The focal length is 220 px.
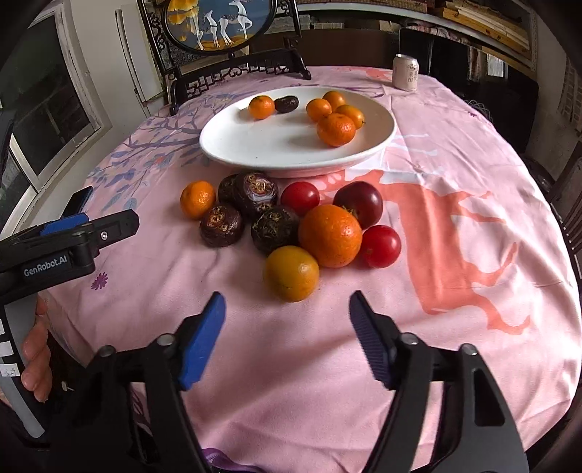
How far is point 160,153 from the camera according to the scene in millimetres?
329

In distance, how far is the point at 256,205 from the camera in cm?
18.3

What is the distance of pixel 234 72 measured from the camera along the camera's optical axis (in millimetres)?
493

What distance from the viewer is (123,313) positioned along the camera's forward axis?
0.150m

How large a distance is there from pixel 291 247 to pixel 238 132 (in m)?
0.234

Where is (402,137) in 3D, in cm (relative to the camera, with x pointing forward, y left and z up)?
(25.4, -15.6, 13.6)

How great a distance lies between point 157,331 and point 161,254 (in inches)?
3.08

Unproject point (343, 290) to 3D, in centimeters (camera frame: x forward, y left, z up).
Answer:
(15.0, -3.9, -3.7)

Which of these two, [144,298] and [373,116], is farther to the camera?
[373,116]

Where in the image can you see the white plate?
[378, 142]

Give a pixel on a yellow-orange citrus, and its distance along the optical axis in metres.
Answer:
(291, 274), 0.131 metres

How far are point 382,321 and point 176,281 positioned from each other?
0.159 metres

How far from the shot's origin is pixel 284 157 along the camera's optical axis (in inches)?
9.60

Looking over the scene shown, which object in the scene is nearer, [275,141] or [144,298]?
[144,298]

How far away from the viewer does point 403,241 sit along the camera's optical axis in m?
0.166

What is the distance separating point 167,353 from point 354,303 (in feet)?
0.281

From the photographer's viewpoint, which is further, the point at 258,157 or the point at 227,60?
the point at 227,60

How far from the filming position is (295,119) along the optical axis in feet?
0.997

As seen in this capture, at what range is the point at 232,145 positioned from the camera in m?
0.276
